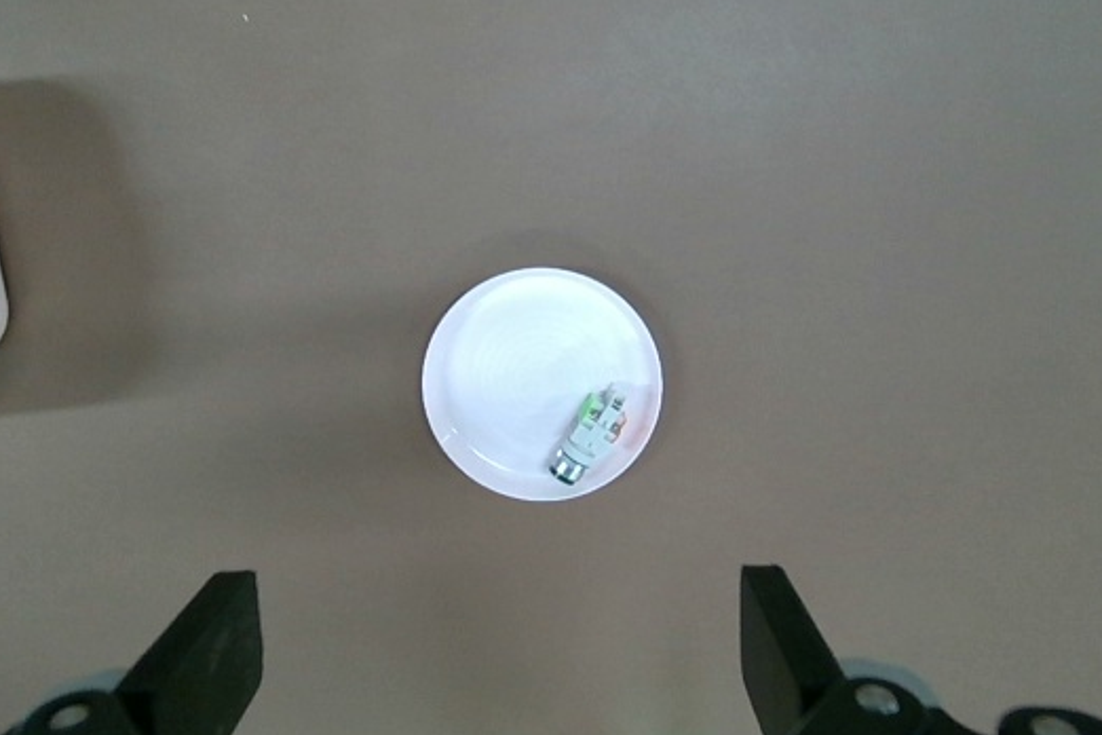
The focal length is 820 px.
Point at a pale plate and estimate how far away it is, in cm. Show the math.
Pixel: (533, 341)
Endpoints: (423, 384), (661, 384)
Span in pixels = 661 - 423 = 238 px
Physical span ≈ 18.3 cm
Distance from the camera = focal length × physical span / span in pixels = 820 × 18.3 / 238 = 63.1 cm
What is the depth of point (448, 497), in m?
0.659
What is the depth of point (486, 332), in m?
0.629
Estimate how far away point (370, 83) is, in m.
0.611
